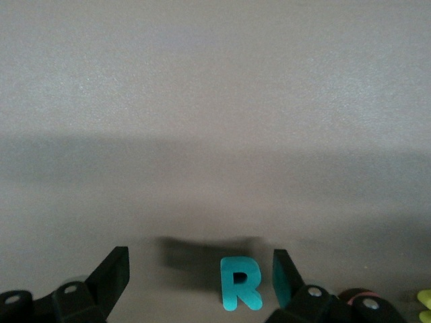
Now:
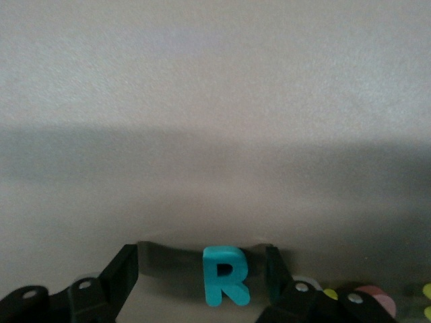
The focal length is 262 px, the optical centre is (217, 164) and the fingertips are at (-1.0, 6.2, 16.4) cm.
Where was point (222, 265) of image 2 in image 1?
[238, 274]
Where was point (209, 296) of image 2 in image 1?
[225, 301]
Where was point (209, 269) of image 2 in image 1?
[226, 277]
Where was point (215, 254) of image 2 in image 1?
[231, 263]
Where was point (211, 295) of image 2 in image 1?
[228, 301]
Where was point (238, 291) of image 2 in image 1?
[251, 297]
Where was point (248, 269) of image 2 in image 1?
[261, 277]
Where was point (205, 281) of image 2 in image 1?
[222, 287]
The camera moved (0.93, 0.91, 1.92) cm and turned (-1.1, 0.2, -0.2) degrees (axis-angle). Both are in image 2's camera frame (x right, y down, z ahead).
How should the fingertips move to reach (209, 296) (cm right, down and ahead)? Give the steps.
Same point in image 1: (225, 301)
Lens distortion: small
Corrected for the turn = (225, 301) rotated by (1.1, -0.2, 0.2) degrees = (224, 295)
Disparity in x = 224 - 209 = 15 px
Pixels from centre = 224 - 217 = 7 px
Depth = (focal length * move right - pixels from centre * move ahead) / disparity = (262 * 0.93 - 7 * 1.92) / 15 = (243.66 - 13.44) / 15 = 230.22 / 15 = 15.3 cm
Right of the camera = (x - centre x) * depth / focal length = (209 - 217) * 15.3 / 262 = -0.5 cm
Down from the camera = (y - centre y) * depth / focal length = (296 - 164) * 15.3 / 262 = 7.7 cm
From the fingertips = (right, down, depth) - fingertips = (-0.5, 7.7, 15.3) - (-1.0, 6.2, 16.4) = (0.5, 1.5, -1.1) cm
Would closing now pinch that exact spot? maybe
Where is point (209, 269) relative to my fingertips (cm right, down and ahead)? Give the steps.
Same point in image 1: (226, 277)
Lens distortion: small
Corrected for the turn = (226, 277) rotated by (1.1, -0.2, 0.2) degrees = (225, 271)
Disparity in x = 225 - 209 = 16 px
Pixels from centre = 225 - 217 = 8 px
Depth = (focal length * move right - pixels from centre * move ahead) / disparity = (262 * 0.93 - 8 * 1.92) / 16 = (243.66 - 15.36) / 16 = 228.3 / 16 = 14.3 cm
Right of the camera = (x - centre x) * depth / focal length = (209 - 217) * 14.3 / 262 = -0.4 cm
Down from the camera = (y - centre y) * depth / focal length = (269 - 164) * 14.3 / 262 = 5.7 cm
From the fingertips = (right, down, depth) - fingertips = (-0.4, 5.7, 14.3) - (-1.0, 6.2, 16.4) = (0.6, -0.5, -2.1) cm
Would closing now pinch that exact spot? yes
